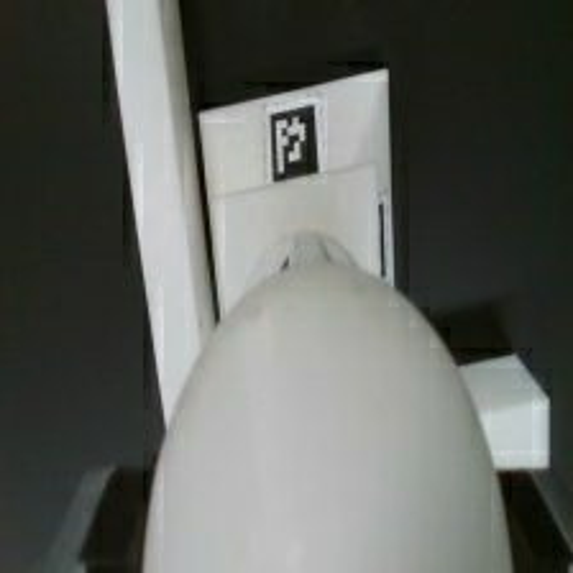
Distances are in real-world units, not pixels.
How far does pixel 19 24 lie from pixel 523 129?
236 mm

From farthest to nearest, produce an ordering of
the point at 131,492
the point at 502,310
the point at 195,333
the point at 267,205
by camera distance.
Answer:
1. the point at 502,310
2. the point at 195,333
3. the point at 267,205
4. the point at 131,492

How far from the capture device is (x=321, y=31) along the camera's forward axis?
185 millimetres

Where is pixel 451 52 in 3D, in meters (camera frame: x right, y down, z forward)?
(0.073, -0.059, 0.185)

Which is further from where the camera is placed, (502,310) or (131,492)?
(502,310)

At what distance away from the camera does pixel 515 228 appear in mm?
197

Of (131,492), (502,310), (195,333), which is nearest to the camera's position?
(131,492)

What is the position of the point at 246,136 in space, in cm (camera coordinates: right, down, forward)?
(-2.0, -3.7, 18.2)

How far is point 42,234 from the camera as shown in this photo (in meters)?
0.202

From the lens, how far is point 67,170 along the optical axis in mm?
197

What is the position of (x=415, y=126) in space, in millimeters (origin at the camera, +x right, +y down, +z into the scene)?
(59, -41, 191)

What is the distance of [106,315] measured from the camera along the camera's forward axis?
0.208m

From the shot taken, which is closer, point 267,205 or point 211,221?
point 267,205

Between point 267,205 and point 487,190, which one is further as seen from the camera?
point 487,190

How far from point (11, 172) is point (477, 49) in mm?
223

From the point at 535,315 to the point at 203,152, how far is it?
0.558 feet

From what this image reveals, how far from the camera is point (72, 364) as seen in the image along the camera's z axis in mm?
212

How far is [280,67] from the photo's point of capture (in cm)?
18.8

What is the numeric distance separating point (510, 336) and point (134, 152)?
0.186 m

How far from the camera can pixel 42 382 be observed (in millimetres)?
214

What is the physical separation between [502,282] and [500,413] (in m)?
0.042

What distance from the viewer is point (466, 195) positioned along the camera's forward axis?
0.641ft
